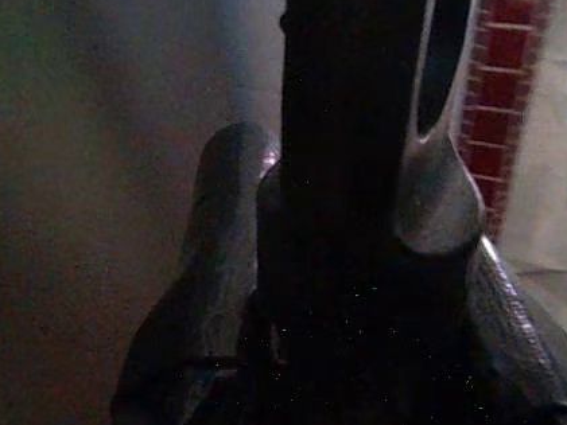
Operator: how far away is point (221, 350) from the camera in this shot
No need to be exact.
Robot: 59 mm
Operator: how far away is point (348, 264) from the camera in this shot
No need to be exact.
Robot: 55 mm
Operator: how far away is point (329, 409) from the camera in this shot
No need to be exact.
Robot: 66 mm
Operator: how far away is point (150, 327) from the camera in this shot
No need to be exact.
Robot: 64 mm
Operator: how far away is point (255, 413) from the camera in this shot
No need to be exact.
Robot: 63 mm
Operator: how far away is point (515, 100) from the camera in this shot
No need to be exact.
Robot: 603 mm
